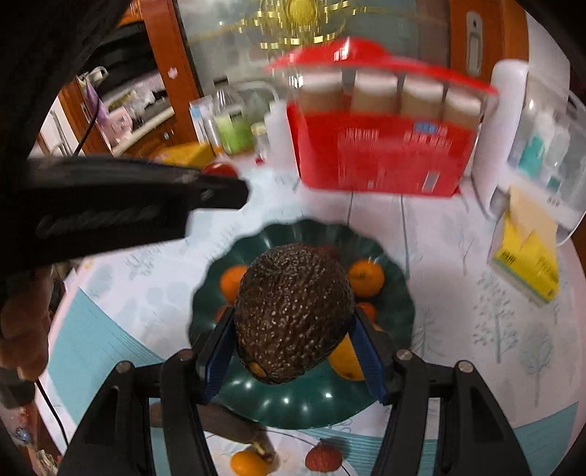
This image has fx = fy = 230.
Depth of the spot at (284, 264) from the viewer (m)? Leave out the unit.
0.098

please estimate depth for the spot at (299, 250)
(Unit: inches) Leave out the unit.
4.2

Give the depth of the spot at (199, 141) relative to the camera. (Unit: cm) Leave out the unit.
51.2

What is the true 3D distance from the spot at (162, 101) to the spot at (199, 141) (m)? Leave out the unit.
1.191

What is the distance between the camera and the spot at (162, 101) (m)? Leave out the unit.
1.116

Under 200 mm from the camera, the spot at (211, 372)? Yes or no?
yes

